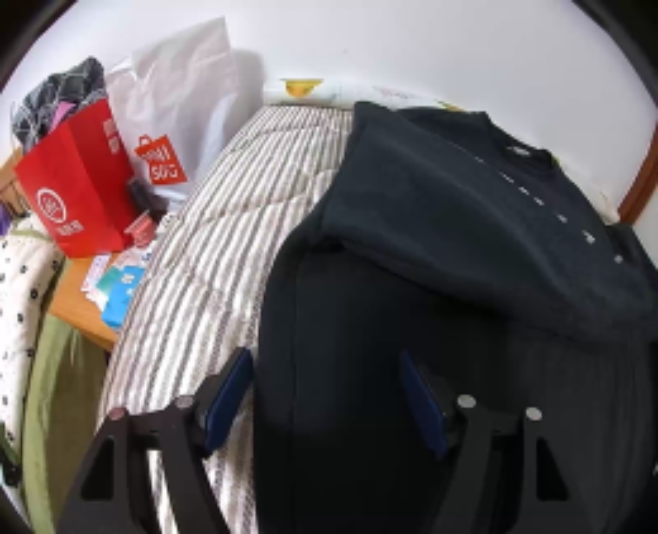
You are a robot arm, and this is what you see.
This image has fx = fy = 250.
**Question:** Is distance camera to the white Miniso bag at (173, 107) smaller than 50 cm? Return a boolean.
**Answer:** True

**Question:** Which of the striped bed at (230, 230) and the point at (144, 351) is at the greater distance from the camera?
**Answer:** The striped bed at (230, 230).

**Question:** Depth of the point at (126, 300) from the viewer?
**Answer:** 23.9 cm.

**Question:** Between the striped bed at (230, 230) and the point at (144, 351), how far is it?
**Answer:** 9.7 cm.

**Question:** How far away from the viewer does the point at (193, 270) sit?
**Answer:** 14.3 cm.

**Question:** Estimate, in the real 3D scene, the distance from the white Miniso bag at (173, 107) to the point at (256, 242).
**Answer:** 28.0 cm.

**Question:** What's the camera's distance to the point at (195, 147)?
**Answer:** 30.1 cm.

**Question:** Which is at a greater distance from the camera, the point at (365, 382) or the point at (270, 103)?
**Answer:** The point at (270, 103).

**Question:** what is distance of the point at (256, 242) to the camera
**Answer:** 15.7 cm.

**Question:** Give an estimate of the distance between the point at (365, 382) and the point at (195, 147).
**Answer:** 38.0 cm.

